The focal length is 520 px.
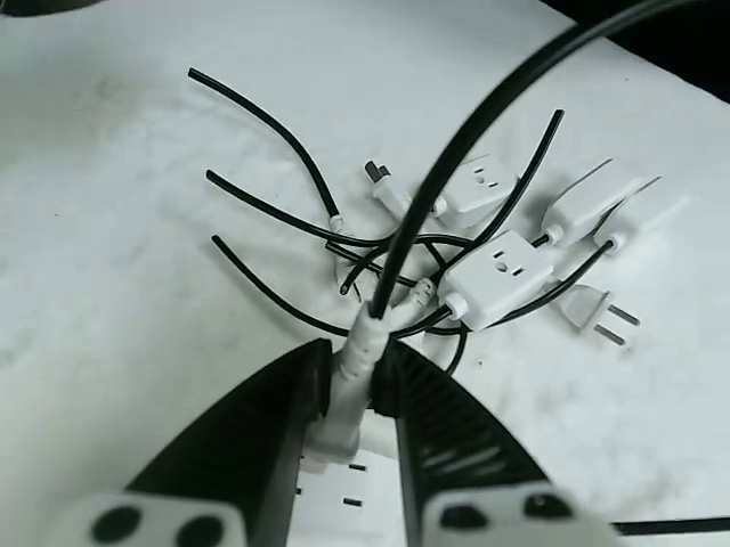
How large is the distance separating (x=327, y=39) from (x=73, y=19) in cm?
16.8

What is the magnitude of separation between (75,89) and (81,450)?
213mm

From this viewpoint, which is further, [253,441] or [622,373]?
[622,373]

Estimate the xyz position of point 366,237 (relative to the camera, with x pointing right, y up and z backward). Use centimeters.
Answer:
(0.4, 1.5, -27.0)

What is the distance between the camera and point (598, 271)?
0.915ft

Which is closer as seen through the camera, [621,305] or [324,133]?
[621,305]

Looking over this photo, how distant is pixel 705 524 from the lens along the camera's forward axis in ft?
0.70

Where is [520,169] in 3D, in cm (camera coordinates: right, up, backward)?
(9.8, 5.9, -31.4)

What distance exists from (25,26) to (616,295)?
39.2 cm

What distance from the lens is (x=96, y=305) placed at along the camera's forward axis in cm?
22.9

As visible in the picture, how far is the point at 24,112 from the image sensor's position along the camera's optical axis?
28.8cm

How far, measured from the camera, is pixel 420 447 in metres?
0.09

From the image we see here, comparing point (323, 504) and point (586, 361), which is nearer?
point (323, 504)

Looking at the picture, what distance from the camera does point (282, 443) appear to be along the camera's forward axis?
0.09 m

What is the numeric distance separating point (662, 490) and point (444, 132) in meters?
0.22

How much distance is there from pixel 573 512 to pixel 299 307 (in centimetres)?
17.8

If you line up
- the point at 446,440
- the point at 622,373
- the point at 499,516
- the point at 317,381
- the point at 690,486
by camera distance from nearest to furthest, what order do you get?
1. the point at 499,516
2. the point at 446,440
3. the point at 317,381
4. the point at 690,486
5. the point at 622,373

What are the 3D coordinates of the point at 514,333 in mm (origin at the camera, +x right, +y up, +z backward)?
(75, -32, -251)

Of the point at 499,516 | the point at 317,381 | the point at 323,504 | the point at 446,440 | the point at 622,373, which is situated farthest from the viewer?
the point at 622,373

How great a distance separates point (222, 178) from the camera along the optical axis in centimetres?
28.1

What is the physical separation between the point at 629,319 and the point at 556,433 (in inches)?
2.53

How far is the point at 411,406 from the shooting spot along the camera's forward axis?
10.7 centimetres

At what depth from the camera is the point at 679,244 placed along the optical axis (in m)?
0.30
